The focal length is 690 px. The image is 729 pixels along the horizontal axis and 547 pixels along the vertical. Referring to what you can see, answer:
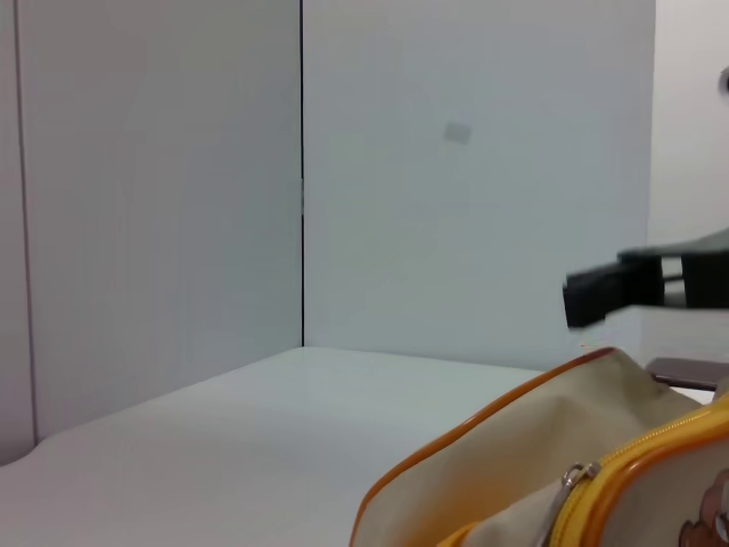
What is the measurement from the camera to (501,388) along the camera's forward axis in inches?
27.30

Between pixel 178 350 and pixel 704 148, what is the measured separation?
103.4 centimetres

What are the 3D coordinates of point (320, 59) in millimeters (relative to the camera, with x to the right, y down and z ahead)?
(-44, -266, 854)

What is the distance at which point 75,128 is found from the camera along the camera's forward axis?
21.76 inches

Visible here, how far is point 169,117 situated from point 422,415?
0.358 m

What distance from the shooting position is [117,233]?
595 mm

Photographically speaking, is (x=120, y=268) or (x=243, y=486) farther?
(x=120, y=268)

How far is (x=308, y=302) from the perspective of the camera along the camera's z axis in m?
0.886

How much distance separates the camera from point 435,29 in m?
0.796

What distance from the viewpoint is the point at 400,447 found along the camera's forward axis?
525 mm

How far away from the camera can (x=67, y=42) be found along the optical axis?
54.5 centimetres

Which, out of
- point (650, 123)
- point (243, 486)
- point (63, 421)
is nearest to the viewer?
point (243, 486)

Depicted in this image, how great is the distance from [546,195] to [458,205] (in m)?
0.098

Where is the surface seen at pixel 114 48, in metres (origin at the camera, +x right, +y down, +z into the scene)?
(-0.204, -0.192, 0.589)

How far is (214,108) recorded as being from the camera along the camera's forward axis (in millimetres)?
713

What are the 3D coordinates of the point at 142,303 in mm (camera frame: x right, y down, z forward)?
(-192, 24, 625)

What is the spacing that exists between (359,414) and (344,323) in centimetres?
27.2

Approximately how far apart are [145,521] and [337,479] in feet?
0.411

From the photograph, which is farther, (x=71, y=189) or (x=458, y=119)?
(x=458, y=119)

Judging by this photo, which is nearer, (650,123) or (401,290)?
(650,123)

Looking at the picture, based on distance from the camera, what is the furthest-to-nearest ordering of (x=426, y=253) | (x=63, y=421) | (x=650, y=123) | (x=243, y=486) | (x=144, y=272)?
(x=426, y=253) > (x=650, y=123) > (x=144, y=272) > (x=63, y=421) > (x=243, y=486)

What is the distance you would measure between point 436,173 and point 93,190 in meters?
0.390

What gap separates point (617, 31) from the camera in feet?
2.372
